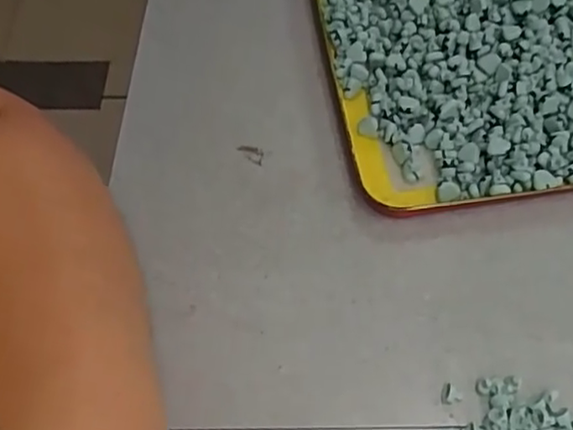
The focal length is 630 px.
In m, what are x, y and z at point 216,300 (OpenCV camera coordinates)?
(-0.033, 0.042, 0.316)

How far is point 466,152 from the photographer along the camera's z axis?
328mm

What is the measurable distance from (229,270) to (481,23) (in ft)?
0.682

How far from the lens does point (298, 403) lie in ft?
0.943

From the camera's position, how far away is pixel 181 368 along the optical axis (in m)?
0.300

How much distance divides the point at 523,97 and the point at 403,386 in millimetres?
171

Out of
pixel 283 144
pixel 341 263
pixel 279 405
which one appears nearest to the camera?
pixel 279 405

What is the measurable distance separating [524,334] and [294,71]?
20.9 cm

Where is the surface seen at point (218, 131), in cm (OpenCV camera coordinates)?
(-3.8, -4.9, 38.1)

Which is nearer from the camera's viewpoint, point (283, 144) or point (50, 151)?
point (50, 151)

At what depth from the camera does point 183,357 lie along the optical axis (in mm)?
303

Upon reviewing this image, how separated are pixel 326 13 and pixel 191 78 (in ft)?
0.312

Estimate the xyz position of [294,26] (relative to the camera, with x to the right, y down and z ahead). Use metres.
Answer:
(0.007, -0.124, 0.422)

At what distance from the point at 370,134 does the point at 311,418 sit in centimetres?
15.7

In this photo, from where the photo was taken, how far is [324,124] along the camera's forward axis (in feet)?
1.206

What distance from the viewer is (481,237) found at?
321mm

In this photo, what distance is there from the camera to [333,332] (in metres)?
0.303

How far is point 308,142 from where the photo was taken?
1.194 ft

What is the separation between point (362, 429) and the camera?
11.00 inches

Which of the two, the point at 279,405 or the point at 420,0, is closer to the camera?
the point at 279,405

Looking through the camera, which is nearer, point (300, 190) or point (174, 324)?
point (174, 324)

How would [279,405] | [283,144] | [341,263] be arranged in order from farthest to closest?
[283,144] > [341,263] > [279,405]

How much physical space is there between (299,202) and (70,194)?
11.6 centimetres
